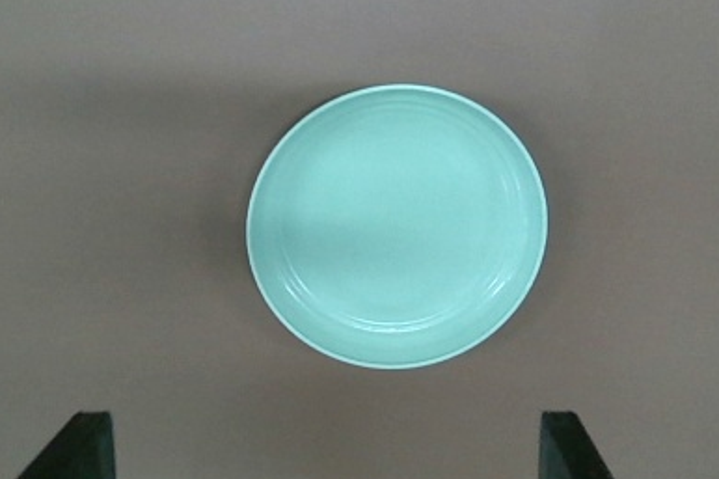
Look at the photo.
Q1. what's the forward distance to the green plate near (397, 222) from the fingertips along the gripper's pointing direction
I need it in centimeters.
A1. 33.2 cm.

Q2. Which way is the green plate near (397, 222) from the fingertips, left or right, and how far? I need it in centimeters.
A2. Right 2.6 cm.

